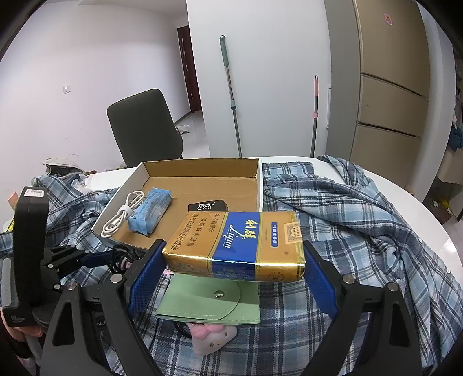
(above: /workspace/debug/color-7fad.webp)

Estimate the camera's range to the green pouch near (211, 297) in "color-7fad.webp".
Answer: 5.8 inches
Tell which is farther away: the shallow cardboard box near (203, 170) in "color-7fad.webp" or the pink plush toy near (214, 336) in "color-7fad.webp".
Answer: The shallow cardboard box
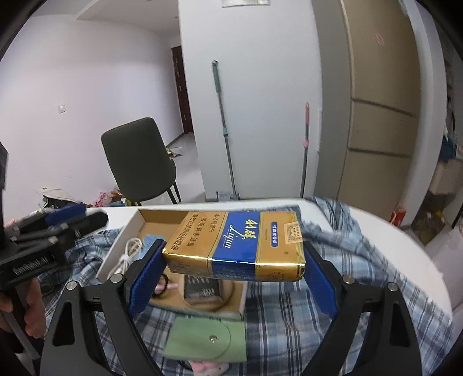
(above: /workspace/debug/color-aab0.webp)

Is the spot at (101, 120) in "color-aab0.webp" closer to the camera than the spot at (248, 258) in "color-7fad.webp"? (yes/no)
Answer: No
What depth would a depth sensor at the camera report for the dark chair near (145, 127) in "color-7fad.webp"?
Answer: 35.3 inches
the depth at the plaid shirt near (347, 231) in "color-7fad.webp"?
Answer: 8.3 inches
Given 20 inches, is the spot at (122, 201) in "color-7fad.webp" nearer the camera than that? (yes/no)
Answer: Yes
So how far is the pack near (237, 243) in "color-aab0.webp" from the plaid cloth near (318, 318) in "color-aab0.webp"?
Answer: 7.8 inches
